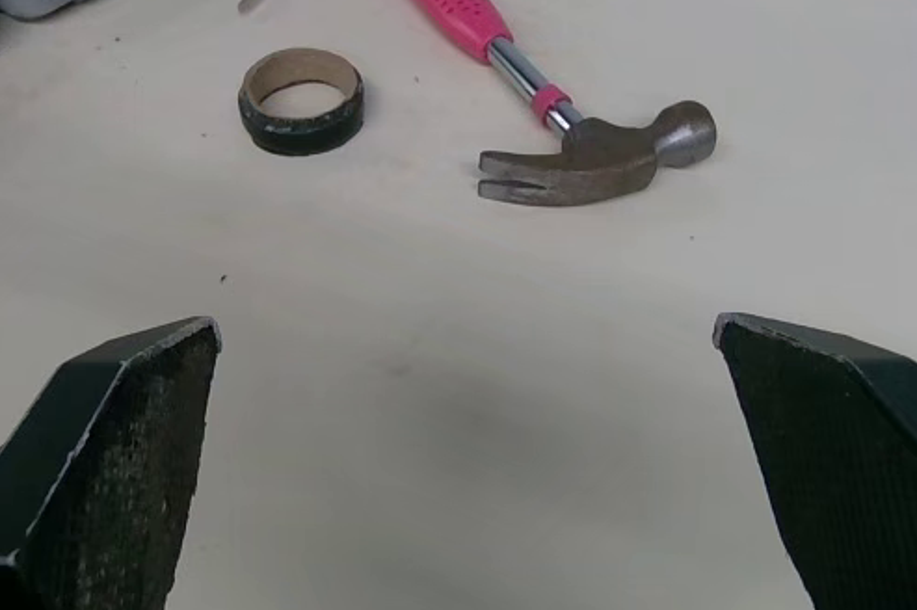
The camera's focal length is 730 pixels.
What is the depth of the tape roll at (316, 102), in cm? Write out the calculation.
Physical size ≈ 4.0 cm
Opposite edges: (239, 102), (363, 102)
Apparent size = 363 − 239 = 124 px
Depth = focal length × physical size ÷ apparent size = 730 × 4.0 ÷ 124 = 23.5 cm
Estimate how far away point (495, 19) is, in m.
0.262
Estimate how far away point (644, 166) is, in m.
0.217
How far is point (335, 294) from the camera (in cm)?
19.5
